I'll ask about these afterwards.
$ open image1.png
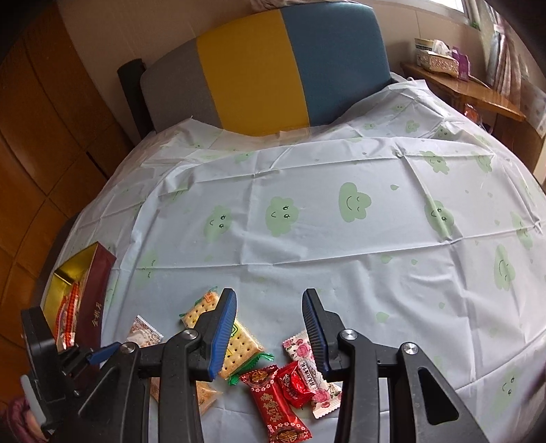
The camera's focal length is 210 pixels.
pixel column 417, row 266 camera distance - 0.191 metres
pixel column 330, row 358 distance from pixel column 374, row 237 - 0.195 metres
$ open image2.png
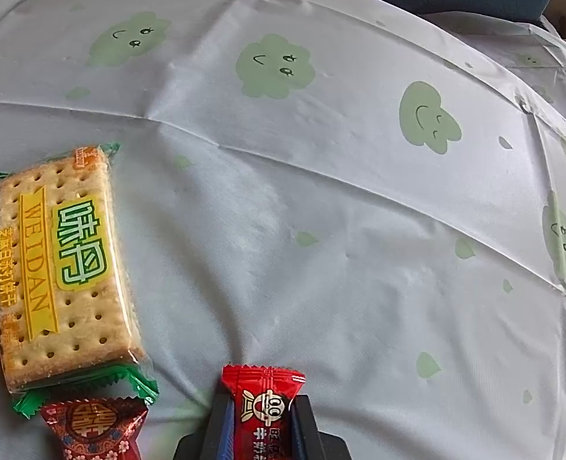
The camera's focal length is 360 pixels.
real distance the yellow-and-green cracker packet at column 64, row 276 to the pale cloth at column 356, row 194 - 0.128 metres
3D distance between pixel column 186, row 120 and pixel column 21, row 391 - 0.137 metres
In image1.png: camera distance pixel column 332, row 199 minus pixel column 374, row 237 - 0.052 metres
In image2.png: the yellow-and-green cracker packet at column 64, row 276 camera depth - 0.102 metres
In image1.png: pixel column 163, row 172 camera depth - 0.492 metres
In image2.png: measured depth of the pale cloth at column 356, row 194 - 0.166 metres
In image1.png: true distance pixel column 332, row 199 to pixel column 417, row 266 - 0.143 metres
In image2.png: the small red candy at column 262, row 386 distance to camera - 0.111 metres
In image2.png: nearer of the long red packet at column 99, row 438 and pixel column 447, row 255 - The long red packet at column 99, row 438
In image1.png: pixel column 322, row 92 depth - 0.715 metres
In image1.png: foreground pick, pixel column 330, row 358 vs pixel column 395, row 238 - Pixel column 330, row 358
